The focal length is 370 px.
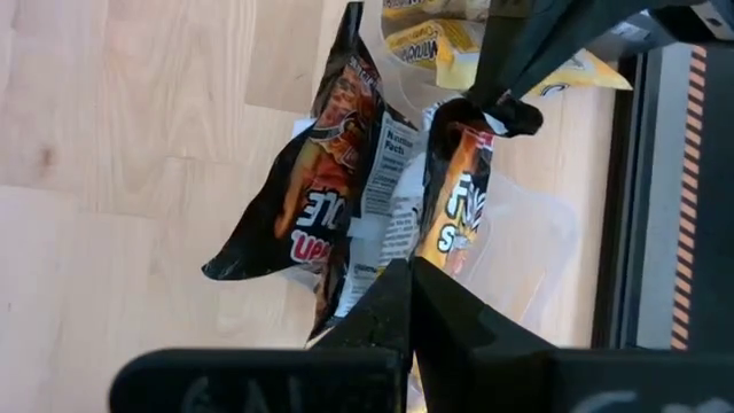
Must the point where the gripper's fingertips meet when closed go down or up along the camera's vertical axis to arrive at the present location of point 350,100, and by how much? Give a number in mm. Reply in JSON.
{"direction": "up", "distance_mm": 70}

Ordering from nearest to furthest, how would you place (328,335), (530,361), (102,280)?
(530,361), (328,335), (102,280)

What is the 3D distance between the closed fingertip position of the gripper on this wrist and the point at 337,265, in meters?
0.078

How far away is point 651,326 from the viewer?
1.167 ft

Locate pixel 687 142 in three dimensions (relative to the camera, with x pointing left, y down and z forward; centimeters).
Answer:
(-31.6, -6.6, 36.5)

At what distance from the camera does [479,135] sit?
0.506ft

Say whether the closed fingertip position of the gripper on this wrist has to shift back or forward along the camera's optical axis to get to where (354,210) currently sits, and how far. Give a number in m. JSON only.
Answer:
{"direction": "forward", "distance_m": 0.071}

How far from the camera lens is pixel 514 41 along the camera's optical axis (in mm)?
132

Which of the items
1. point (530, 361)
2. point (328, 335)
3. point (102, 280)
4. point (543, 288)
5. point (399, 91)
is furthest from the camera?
point (543, 288)

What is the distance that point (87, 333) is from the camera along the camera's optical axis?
0.237m

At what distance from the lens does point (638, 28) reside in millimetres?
304

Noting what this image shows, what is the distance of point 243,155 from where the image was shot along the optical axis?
0.266 m

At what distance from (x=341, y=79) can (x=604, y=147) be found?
12.29 inches

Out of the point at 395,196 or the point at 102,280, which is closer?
the point at 395,196

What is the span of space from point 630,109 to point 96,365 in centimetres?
48.5

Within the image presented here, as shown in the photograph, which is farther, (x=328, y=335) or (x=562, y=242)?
(x=562, y=242)

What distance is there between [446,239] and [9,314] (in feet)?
0.880

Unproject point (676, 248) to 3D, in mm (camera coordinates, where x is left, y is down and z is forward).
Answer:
(-306, 39, 366)

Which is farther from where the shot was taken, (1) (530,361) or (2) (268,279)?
(2) (268,279)

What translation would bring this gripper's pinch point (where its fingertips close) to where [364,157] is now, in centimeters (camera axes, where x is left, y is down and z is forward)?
(1.3, -4.3, 7.1)

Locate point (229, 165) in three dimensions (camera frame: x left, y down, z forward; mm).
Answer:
(99, -31, 264)

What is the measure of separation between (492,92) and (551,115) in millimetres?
244

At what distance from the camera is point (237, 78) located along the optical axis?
26.5 cm

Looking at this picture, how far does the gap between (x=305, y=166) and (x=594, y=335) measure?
33.9 cm

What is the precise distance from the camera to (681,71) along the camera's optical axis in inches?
14.16

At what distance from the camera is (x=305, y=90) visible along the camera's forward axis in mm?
279

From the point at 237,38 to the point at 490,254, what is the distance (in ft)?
0.872
